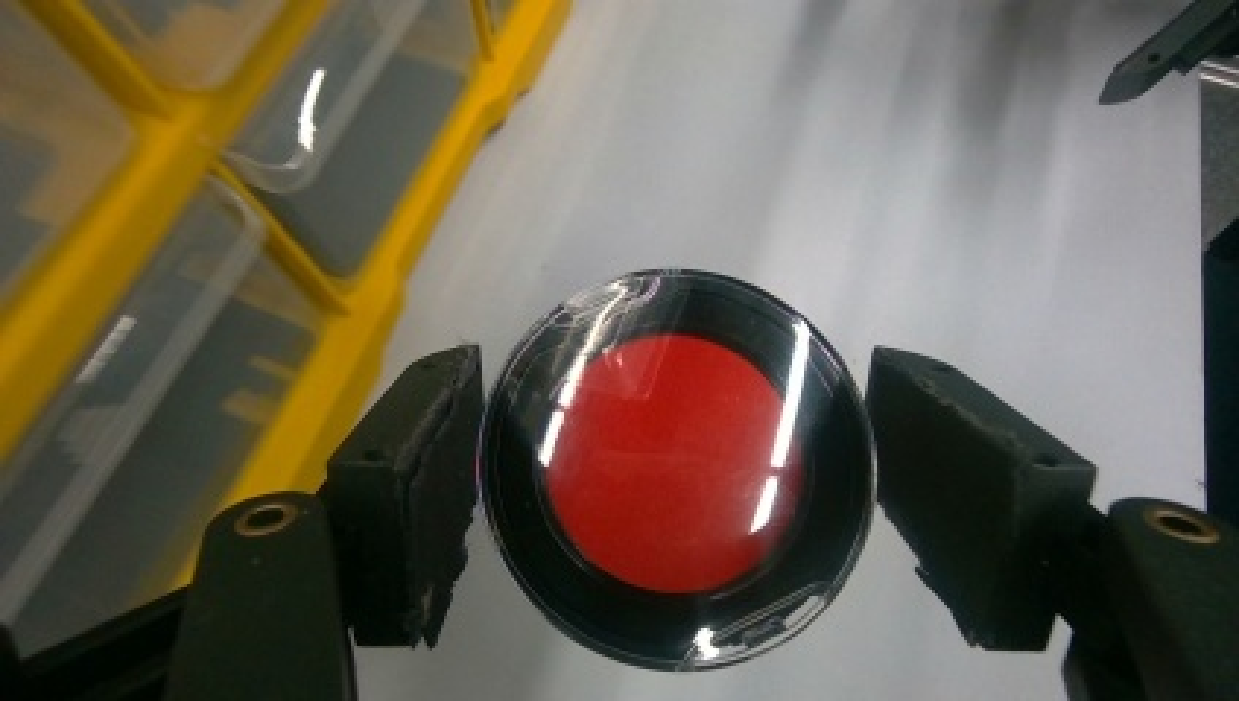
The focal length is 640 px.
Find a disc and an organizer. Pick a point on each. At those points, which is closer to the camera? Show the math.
Disc: at (676, 465), depth ≈ 8.3 cm
Organizer: at (363, 276), depth ≈ 22.2 cm
Compare the depths: 8.3 < 22.2
Answer: disc
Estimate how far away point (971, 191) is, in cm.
27.5
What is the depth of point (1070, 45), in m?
0.305
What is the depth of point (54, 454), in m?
0.123
